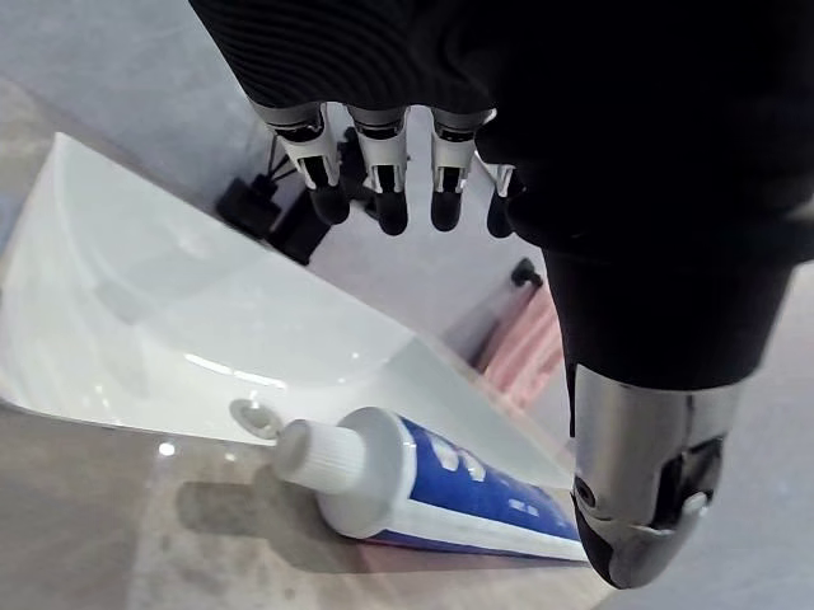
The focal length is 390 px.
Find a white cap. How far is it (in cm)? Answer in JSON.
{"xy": [318, 456], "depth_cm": 7.9}
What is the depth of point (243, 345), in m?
0.392
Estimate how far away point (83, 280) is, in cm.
28.3
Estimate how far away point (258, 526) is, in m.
0.081
